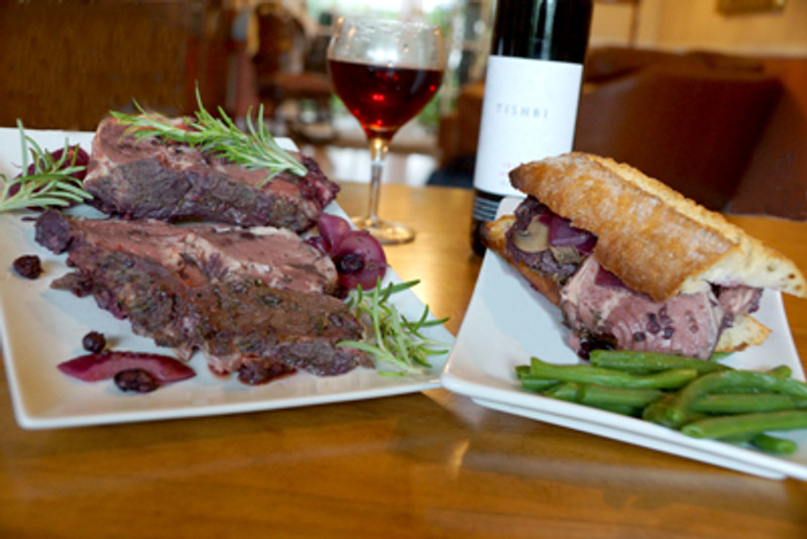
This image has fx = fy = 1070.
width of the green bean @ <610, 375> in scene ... 0.3 in.
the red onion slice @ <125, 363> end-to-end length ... 2.4 in.
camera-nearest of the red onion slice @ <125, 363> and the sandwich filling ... The red onion slice.
